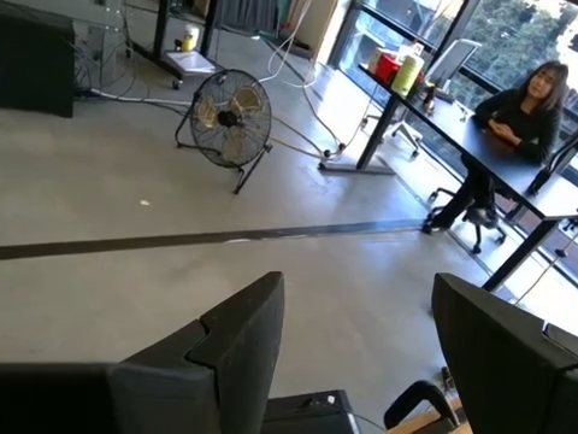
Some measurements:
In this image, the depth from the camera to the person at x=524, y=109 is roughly 2318 millimeters.
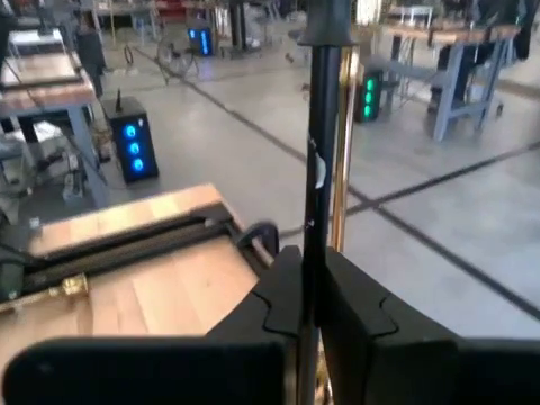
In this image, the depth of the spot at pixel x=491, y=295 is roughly 1573 millimeters.
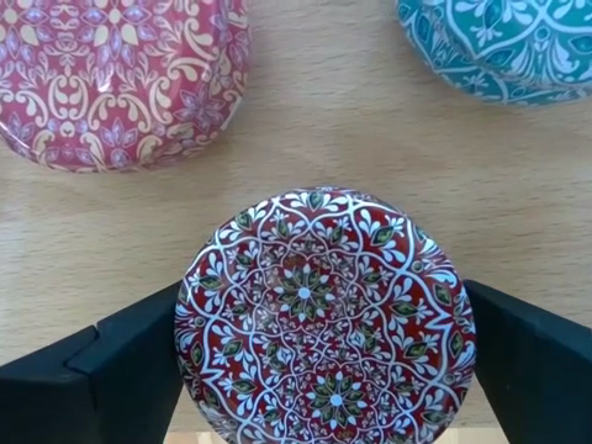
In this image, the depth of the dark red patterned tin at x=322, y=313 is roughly 79 millimeters.
